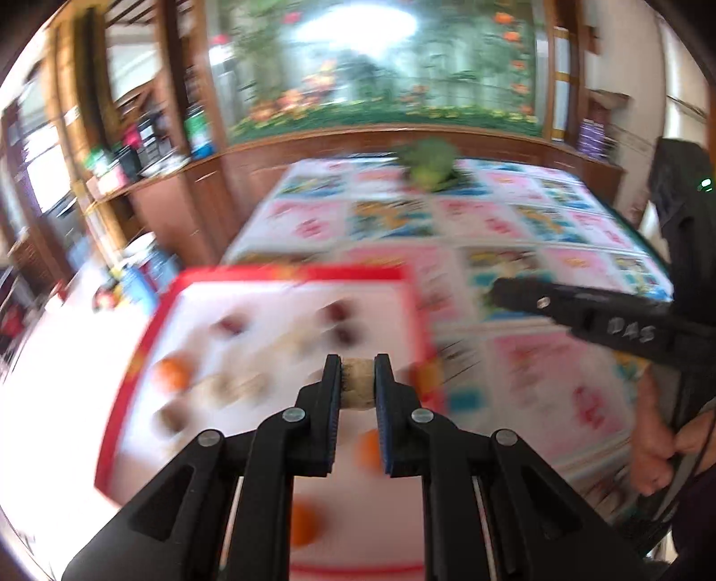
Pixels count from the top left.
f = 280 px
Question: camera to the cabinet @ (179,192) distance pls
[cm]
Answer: I'd estimate 112.9 centimeters.

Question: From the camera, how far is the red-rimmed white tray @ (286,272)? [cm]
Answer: Roughly 27.4 centimeters from the viewpoint.

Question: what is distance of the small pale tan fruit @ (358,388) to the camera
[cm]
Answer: 10.9 centimeters from the camera.

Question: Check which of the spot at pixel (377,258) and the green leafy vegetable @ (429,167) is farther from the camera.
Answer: The green leafy vegetable @ (429,167) is further away.

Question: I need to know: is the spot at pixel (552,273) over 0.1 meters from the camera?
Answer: Yep.

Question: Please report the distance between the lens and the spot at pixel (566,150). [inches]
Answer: Approximately 39.9 inches.

